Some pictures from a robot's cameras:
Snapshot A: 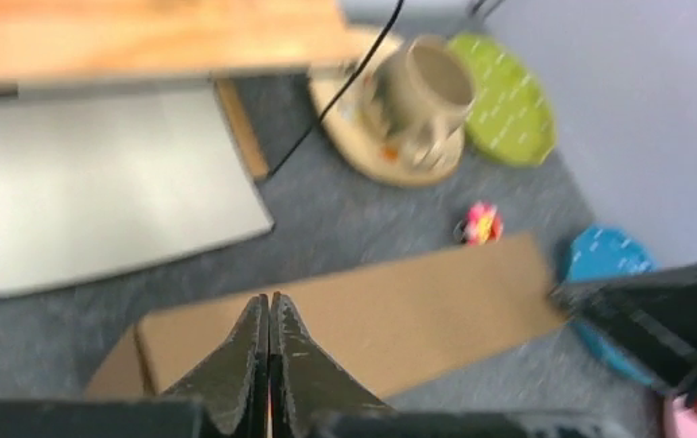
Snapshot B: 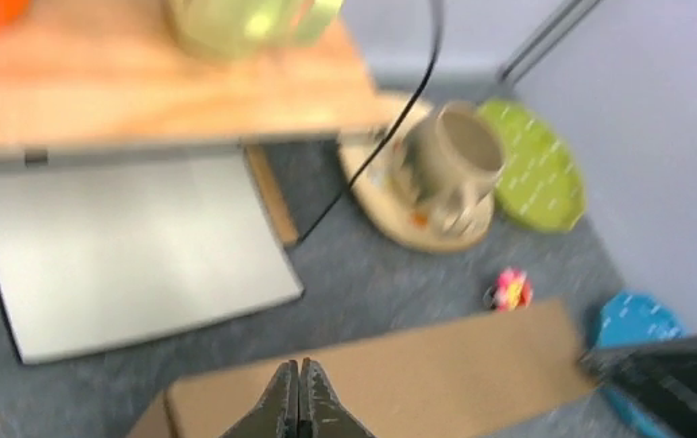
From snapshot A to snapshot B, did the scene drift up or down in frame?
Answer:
down
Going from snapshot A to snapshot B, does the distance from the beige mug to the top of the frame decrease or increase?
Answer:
increase
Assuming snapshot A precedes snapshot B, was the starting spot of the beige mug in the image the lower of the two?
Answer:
no
